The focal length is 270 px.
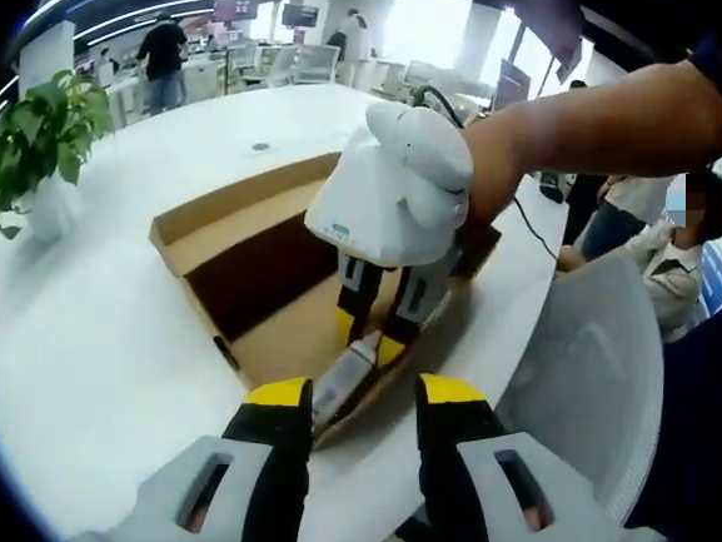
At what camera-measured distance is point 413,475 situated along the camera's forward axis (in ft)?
0.590

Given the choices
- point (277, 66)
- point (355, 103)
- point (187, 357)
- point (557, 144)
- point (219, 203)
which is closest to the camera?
point (557, 144)

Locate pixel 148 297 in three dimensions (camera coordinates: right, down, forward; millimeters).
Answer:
(-251, 33, 236)

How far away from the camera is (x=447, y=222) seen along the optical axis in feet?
0.326

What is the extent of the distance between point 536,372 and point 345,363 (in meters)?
0.257

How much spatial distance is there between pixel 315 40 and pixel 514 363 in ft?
14.646

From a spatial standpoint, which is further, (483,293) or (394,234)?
(483,293)

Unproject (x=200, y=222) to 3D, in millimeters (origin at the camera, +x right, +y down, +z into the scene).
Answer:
(-210, -62, 297)

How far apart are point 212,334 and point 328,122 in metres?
0.680

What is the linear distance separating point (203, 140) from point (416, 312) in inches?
24.39

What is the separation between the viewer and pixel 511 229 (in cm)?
46.0

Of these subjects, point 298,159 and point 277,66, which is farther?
point 277,66

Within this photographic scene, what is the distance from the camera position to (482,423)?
0.208ft

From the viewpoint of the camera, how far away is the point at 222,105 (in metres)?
0.685

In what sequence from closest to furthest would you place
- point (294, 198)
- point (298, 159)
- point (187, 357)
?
1. point (187, 357)
2. point (294, 198)
3. point (298, 159)

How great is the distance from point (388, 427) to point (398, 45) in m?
5.515

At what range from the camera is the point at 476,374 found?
0.255m

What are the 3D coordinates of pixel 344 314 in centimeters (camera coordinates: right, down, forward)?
(-1.4, 3.7, 22.4)

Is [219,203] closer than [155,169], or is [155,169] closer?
[219,203]

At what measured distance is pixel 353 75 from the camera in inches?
110.29

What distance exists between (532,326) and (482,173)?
10.90 inches

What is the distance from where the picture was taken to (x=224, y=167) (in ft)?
1.404

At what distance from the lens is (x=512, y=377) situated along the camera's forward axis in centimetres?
26.1
